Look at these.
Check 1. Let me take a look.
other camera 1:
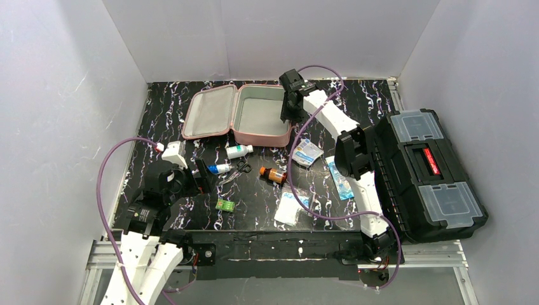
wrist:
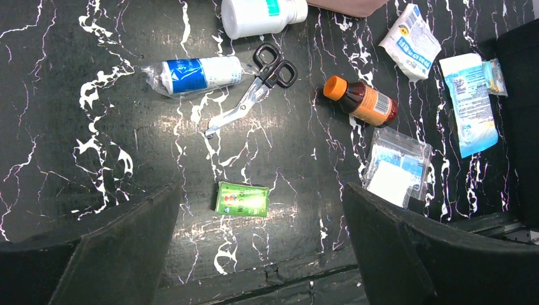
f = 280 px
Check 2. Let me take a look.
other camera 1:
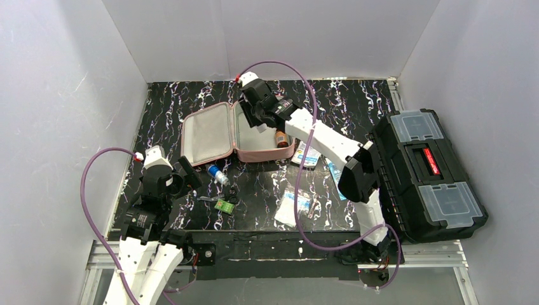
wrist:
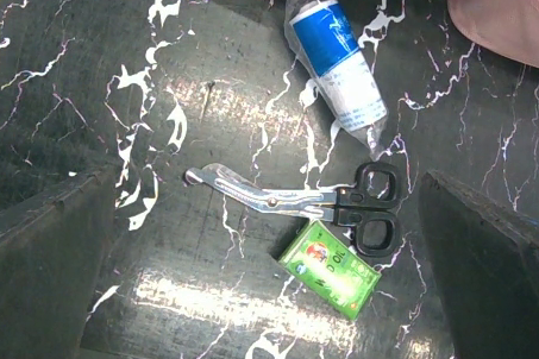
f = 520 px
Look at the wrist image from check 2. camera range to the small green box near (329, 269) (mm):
310
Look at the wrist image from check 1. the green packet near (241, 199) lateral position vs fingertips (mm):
23 left
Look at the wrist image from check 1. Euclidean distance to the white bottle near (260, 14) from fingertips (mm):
229
